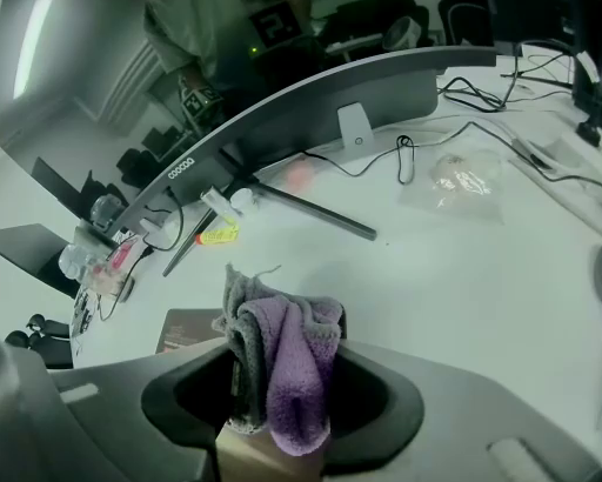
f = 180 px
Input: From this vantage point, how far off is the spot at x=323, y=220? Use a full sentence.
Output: Relative to the camera, the spot at x=323, y=220 sits at a depth of 0.181 metres.
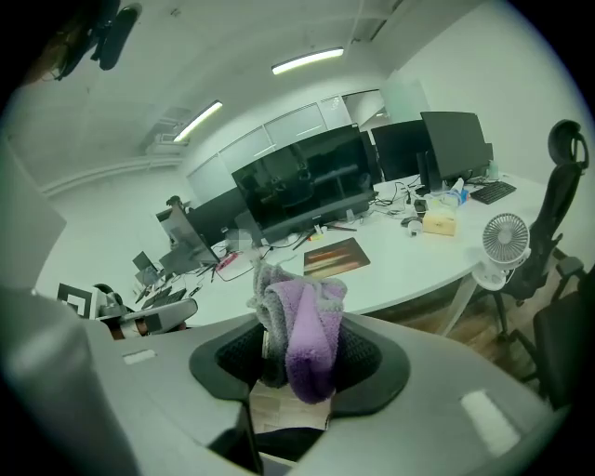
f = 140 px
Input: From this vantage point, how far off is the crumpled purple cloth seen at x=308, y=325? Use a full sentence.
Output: Relative to the camera, the crumpled purple cloth seen at x=308, y=325 sits at a depth of 0.075 metres.
